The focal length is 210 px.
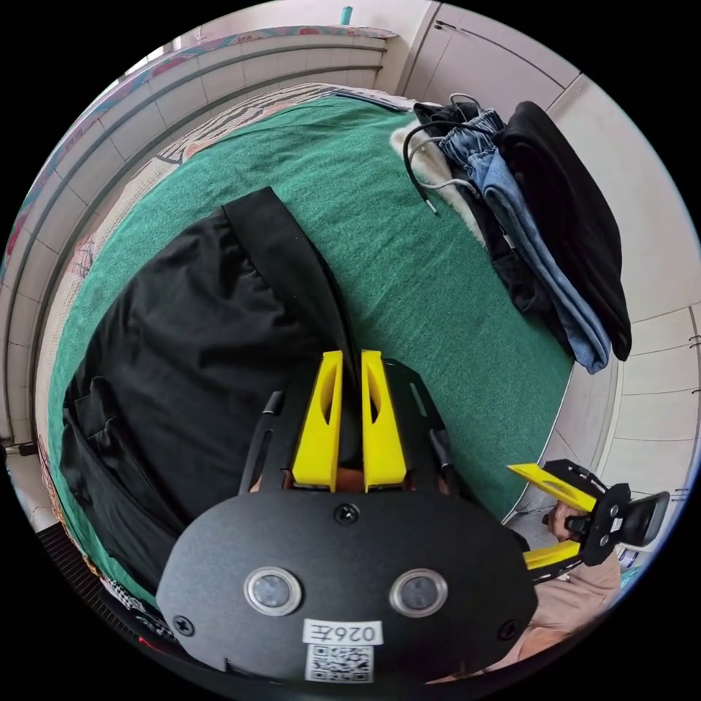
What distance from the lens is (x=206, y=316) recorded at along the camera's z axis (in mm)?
194

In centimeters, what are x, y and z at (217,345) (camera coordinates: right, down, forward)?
(-14.1, -1.3, 18.9)

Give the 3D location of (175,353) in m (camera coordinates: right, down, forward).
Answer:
(-0.201, -0.005, 0.182)

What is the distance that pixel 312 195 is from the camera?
247 millimetres

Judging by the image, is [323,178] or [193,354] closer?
[193,354]

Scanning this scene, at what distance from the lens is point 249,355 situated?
0.20m

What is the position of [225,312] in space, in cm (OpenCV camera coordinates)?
(-14.1, -5.1, 19.8)

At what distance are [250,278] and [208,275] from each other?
0.180ft

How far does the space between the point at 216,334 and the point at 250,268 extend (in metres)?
0.09

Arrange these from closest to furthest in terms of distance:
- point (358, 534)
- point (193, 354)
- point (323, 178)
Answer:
point (358, 534) < point (193, 354) < point (323, 178)

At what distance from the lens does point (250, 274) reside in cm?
20.9

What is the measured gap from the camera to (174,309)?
18.7 cm

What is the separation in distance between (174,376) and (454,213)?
488 millimetres

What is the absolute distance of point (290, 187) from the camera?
0.799 ft

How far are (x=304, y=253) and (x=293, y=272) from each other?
0.086 ft

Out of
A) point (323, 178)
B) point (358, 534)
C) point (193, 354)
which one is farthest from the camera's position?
point (323, 178)

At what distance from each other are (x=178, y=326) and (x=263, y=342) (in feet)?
0.37

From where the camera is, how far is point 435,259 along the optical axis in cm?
27.1

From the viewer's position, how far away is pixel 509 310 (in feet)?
0.95

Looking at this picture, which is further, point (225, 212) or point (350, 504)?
point (225, 212)

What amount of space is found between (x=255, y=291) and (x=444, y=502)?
0.24 m

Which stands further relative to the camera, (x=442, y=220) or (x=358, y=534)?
(x=442, y=220)

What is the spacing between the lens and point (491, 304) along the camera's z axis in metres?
0.28
